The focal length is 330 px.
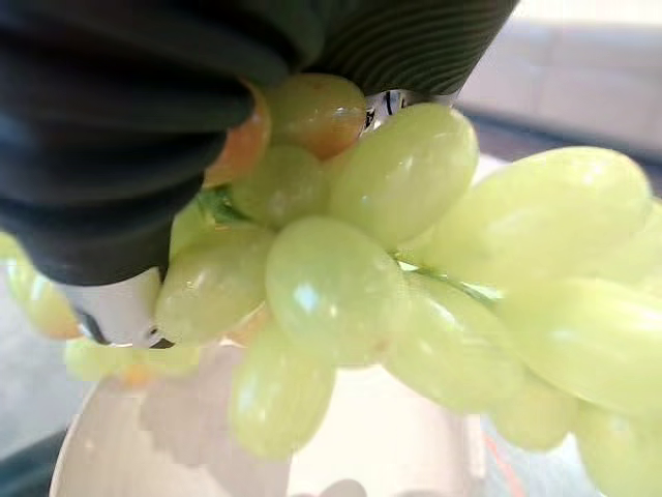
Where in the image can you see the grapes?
(414, 269)

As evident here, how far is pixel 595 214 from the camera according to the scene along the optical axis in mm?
66

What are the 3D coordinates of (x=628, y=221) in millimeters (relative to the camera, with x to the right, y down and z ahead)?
(63, -10, 66)

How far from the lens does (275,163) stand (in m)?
0.084

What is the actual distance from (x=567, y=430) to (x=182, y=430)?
15.2cm

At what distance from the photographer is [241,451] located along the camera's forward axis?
0.509 feet

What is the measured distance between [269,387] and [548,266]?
69mm

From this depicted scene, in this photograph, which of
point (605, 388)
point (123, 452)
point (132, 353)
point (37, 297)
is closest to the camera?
point (605, 388)

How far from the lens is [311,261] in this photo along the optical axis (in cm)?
7.0

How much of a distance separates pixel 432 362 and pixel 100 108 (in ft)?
0.254

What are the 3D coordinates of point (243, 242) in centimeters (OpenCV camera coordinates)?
(-1.9, -0.6, 8.3)

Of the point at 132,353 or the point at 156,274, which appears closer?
the point at 156,274

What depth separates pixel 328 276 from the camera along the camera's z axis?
0.068 meters

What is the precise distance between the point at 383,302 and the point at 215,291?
4.0 centimetres

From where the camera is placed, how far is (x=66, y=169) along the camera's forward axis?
4.5 cm

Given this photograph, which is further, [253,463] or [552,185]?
[253,463]

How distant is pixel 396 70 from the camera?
8.3 centimetres

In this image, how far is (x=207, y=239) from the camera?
8.3cm
